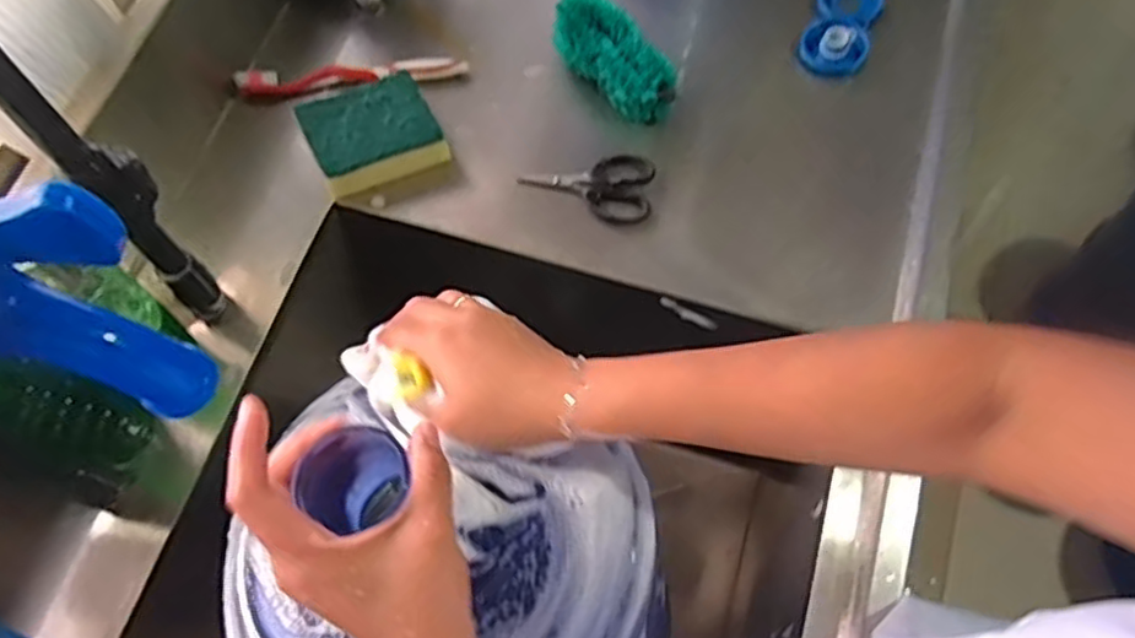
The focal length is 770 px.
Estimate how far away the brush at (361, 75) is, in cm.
64.2
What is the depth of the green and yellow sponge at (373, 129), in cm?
61.5
